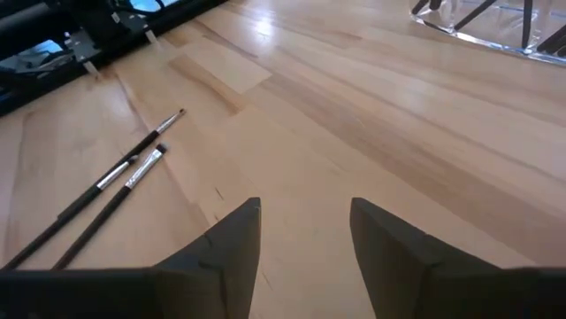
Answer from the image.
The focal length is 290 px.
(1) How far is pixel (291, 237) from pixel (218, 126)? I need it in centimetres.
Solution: Roughly 13.5 centimeters in a straight line.
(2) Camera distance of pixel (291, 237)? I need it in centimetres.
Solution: It's about 16.5 centimeters away.
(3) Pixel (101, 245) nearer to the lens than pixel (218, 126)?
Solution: yes
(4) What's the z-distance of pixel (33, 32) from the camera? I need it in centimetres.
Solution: Depth: 44.5 centimeters.
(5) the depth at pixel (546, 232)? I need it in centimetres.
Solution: 13.2 centimeters.
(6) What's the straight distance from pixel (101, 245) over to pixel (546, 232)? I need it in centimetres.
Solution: Looks like 25.9 centimeters.
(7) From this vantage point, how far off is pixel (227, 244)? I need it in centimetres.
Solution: It's about 6.8 centimeters away.
